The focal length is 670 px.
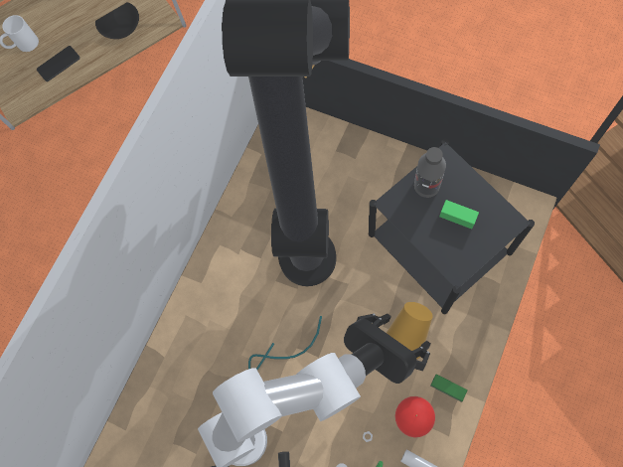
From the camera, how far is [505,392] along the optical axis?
2.065m

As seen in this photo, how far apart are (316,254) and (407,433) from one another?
15.91 inches

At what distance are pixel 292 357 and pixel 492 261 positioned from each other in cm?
49.1

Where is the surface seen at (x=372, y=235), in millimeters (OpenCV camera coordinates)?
(138, 6, 1515)

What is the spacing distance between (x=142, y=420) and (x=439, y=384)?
2.090 feet

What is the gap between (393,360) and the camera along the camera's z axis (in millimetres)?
1169

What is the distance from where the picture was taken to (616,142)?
1809 mm

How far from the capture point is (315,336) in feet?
4.785

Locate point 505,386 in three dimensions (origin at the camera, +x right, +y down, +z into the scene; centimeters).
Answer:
(60.5, 47.6, 207.1)

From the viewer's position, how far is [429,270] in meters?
1.485

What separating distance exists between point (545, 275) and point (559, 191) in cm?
74.8

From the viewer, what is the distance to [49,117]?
2.493 m

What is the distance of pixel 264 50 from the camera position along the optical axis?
32.93 inches

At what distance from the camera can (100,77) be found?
253.3cm

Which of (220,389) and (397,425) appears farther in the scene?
(397,425)

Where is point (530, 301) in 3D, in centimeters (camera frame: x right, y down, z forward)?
(70.9, 22.1, 214.8)

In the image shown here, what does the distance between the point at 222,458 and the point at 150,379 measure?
1.149 ft

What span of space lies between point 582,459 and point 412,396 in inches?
36.92

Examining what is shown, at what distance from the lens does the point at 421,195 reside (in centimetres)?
133.0
